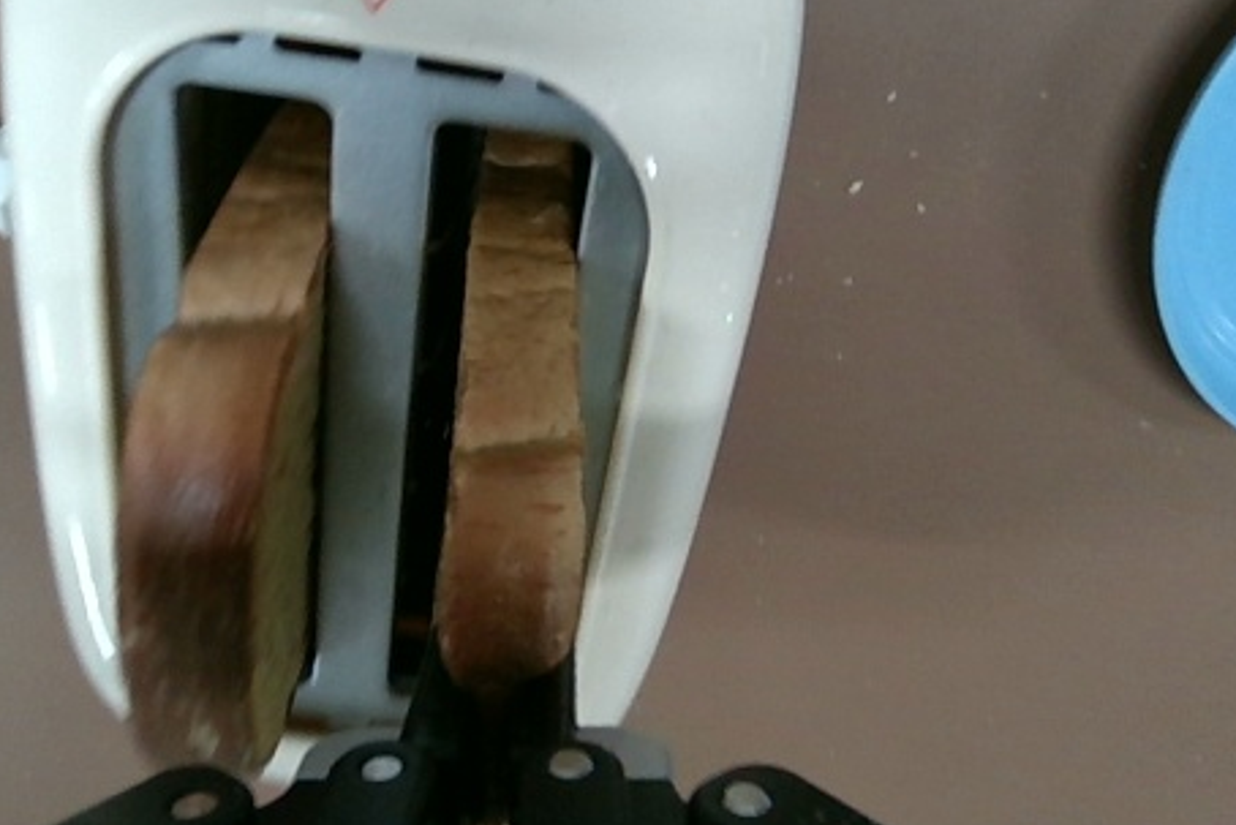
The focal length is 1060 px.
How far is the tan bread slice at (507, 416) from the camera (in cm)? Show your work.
Real size ≈ 1.7 cm
Edges: (455, 411), (580, 423)
Size in pixels = √((580 - 455)² + (423 - 411)²) = 126 px
Distance from the camera = focal length · real size / size in pixels = 1060 · 1.7 / 126 = 14.3 cm
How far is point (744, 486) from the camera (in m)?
0.385
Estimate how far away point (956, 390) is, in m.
0.362
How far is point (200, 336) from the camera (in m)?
0.151
